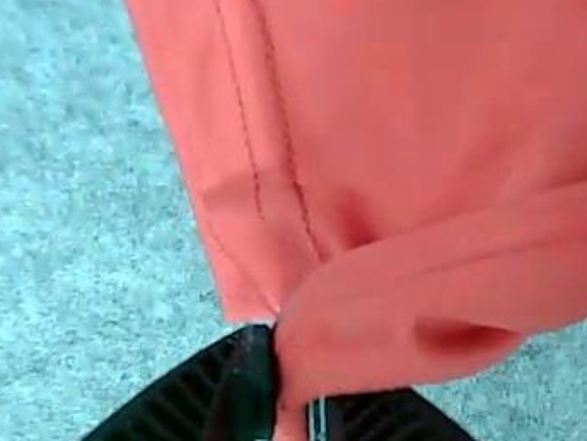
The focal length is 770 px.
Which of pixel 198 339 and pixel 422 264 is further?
pixel 198 339

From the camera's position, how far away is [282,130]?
144mm

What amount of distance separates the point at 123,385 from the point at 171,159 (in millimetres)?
58

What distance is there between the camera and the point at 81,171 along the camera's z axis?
0.16 m

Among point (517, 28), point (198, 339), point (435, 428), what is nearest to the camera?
point (435, 428)

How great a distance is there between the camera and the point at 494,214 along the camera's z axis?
14.5 centimetres

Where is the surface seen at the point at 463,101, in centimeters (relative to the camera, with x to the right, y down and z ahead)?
(3.1, -2.2, 14.1)

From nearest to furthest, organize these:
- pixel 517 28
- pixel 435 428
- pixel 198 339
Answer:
1. pixel 435 428
2. pixel 517 28
3. pixel 198 339

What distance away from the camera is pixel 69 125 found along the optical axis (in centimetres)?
15.9

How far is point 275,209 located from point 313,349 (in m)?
0.03

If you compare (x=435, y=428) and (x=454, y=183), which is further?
(x=454, y=183)

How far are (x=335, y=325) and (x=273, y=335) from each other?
0.038 ft

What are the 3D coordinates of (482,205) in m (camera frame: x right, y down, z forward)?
(0.036, -0.003, 0.146)

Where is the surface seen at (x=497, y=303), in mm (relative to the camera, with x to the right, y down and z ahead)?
(38, 15, 144)

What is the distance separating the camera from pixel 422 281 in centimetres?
14.5

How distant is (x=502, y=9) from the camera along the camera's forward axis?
135 millimetres

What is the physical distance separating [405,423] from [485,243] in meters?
0.05

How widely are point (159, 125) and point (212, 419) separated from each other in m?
0.07

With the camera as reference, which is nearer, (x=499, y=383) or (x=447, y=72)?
(x=447, y=72)

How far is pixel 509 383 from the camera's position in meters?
0.18

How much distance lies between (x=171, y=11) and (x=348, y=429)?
0.08m

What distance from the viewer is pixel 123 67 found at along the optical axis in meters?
0.15

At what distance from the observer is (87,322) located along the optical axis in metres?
0.18
